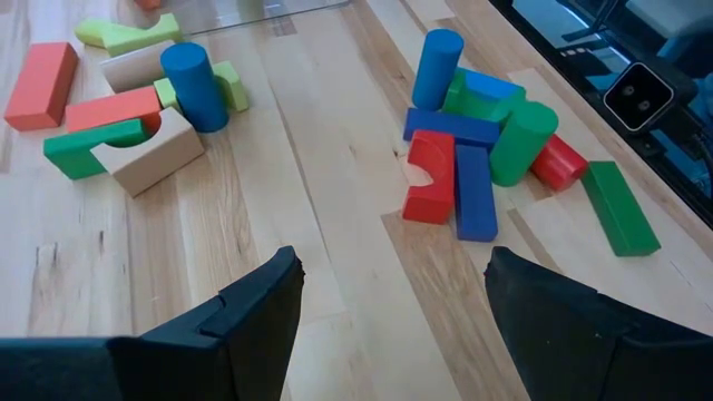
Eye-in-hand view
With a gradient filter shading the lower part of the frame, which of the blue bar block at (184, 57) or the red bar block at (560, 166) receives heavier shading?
The red bar block
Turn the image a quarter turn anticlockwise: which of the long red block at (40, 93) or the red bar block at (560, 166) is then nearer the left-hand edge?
The long red block
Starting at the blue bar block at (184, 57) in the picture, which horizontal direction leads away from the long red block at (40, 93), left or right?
Right
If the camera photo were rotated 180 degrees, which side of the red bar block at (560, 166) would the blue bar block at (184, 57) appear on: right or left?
Right
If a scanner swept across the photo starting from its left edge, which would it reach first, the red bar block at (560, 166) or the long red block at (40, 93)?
The long red block
